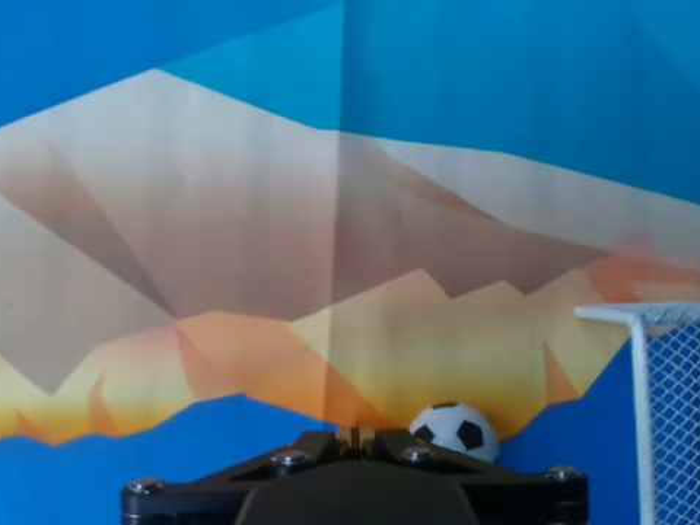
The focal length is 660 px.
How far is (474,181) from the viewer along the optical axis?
263 mm

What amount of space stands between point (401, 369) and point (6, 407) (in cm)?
15.1

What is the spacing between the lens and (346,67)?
265 millimetres

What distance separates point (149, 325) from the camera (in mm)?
258

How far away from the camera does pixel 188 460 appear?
0.256m

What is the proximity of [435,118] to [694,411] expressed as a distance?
154 millimetres

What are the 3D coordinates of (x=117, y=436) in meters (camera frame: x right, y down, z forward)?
(-0.089, 0.066, 0.256)

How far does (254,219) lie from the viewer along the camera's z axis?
0.261 m

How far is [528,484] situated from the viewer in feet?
0.381

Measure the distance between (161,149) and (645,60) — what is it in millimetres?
199

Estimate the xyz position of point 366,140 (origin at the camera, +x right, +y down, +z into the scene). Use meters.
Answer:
(0.007, -0.049, 0.263)

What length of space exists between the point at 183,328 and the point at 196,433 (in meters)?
0.041

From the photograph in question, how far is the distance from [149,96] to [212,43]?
0.108ft

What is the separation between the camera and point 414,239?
0.261m

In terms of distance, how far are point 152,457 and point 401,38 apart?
191 millimetres

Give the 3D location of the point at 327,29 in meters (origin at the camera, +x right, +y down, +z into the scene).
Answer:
(-0.009, -0.094, 0.266)

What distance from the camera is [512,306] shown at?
0.259m

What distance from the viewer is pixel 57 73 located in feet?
0.867
